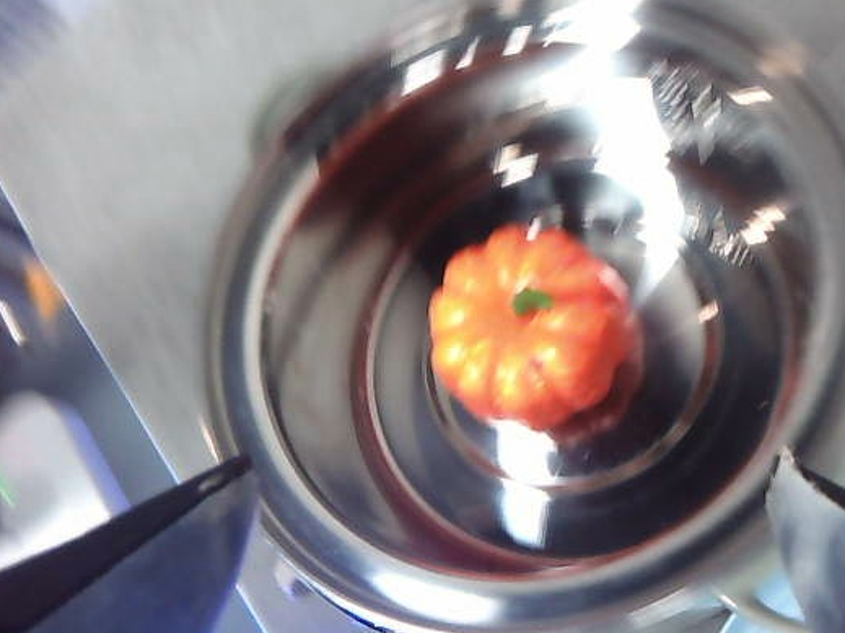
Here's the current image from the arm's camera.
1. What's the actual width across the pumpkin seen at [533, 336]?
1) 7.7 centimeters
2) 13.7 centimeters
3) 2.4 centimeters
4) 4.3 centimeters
1) 7.7 centimeters
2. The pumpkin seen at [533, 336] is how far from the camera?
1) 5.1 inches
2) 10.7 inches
2) 10.7 inches
